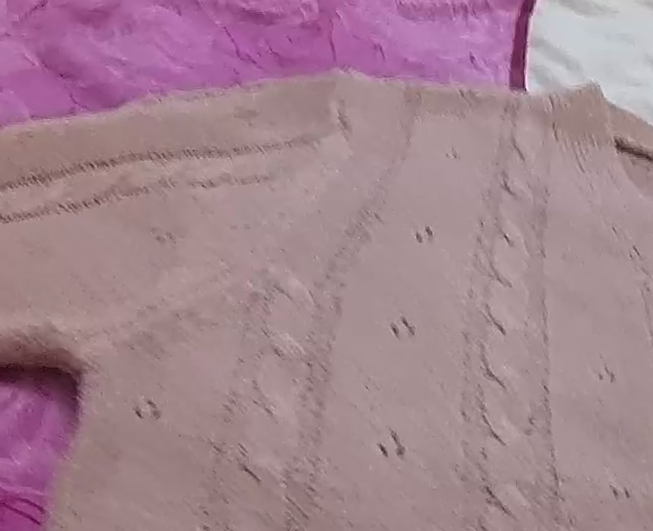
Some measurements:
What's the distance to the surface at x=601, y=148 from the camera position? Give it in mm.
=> The camera is 350mm from the surface at x=601, y=148.
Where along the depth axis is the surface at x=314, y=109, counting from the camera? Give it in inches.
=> The depth is 13in.
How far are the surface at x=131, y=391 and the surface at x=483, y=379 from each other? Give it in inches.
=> Just about 5in.
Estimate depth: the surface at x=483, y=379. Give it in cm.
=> That's 24cm.
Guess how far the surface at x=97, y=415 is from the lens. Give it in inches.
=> Looks like 8in.
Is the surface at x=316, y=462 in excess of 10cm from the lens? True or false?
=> True
